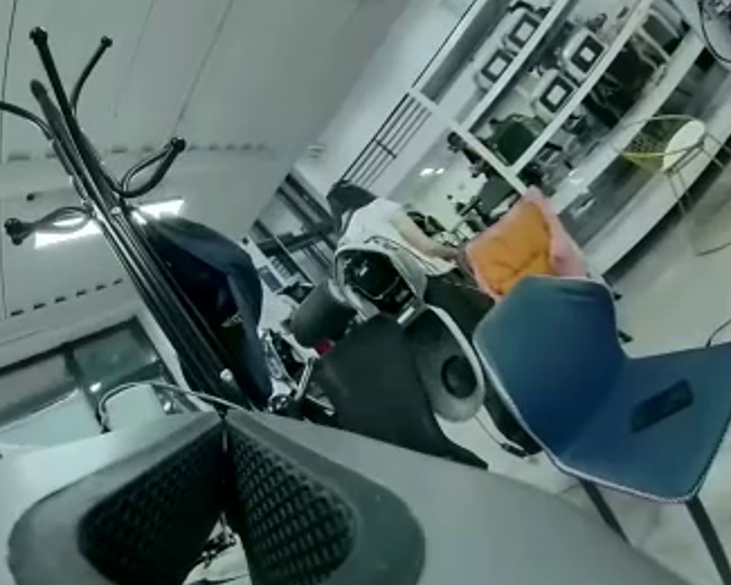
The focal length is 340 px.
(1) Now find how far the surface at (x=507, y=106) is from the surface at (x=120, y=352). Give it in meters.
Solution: 4.25 m.
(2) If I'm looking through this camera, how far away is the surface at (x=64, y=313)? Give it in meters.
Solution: 2.45 m.
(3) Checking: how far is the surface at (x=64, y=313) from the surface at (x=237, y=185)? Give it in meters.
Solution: 2.29 m.
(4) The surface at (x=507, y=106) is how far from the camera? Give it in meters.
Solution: 2.29 m.
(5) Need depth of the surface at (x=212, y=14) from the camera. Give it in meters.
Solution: 1.51 m.
